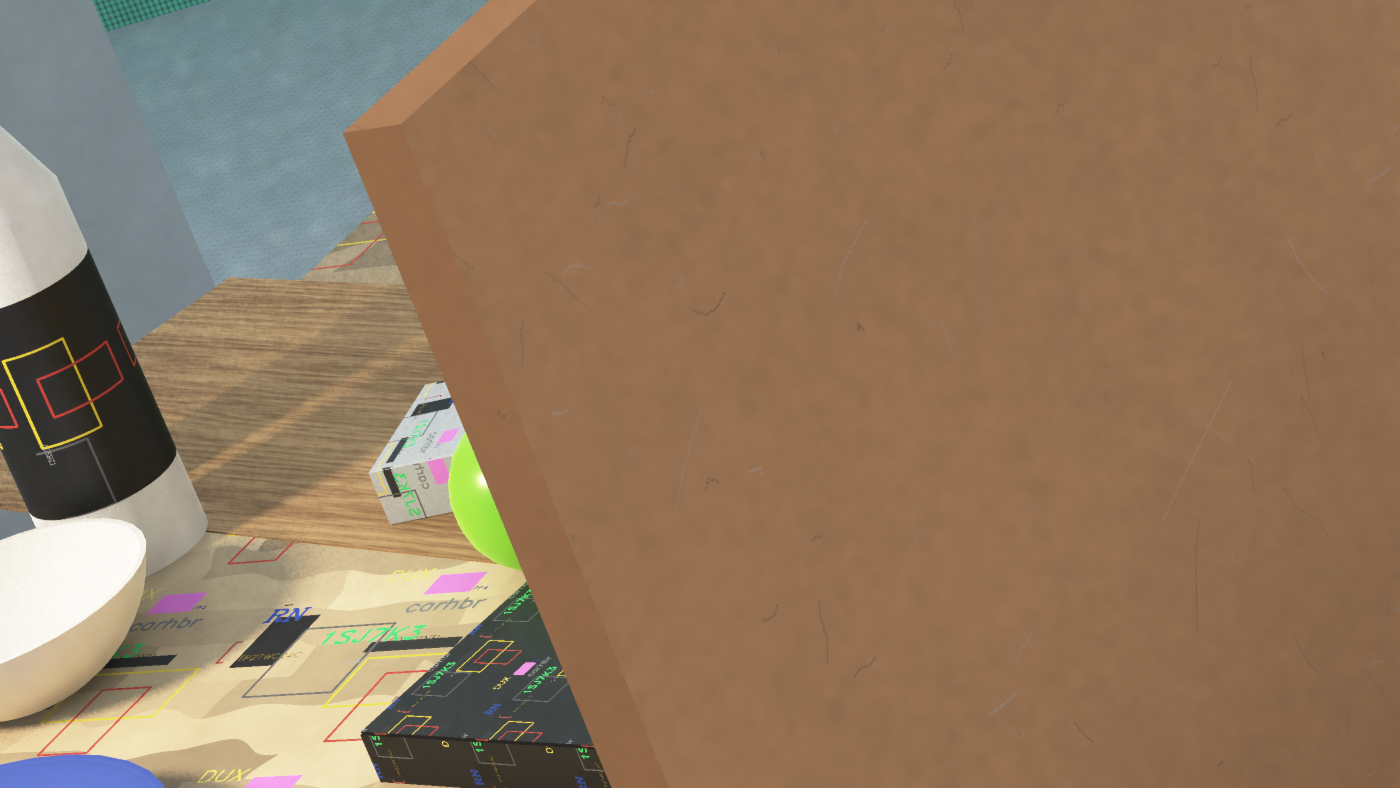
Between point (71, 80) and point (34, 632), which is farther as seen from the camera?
point (71, 80)

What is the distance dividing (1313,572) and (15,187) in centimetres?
68.3

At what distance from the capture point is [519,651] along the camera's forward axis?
1.829m

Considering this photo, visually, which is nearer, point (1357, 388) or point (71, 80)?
point (1357, 388)

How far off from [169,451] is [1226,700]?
2.249ft

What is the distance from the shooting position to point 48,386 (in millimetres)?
2060

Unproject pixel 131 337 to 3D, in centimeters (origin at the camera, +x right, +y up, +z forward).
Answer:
(-34.5, 3.4, 269.6)

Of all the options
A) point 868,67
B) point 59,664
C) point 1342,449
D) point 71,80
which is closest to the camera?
point 868,67

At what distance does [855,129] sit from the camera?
1406mm

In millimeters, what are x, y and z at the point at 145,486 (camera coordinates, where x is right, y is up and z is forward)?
(-261, -44, 2091)

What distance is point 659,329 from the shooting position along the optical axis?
1.304 m

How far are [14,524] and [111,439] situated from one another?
53.6 centimetres

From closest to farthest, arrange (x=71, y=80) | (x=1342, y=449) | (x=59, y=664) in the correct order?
(x=1342, y=449) < (x=59, y=664) < (x=71, y=80)

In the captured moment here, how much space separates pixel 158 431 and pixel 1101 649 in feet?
2.330

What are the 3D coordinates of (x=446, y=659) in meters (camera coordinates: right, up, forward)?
(-0.105, -0.110, 1.846)

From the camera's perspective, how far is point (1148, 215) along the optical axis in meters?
1.568

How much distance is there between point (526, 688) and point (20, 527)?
2.854 ft

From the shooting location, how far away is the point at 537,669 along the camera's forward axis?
1807mm

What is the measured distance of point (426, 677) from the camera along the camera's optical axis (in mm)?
1837

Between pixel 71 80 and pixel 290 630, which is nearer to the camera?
pixel 290 630

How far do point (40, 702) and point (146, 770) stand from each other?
15.3 cm

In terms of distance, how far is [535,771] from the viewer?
175.7 centimetres

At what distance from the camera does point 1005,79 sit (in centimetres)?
149.0
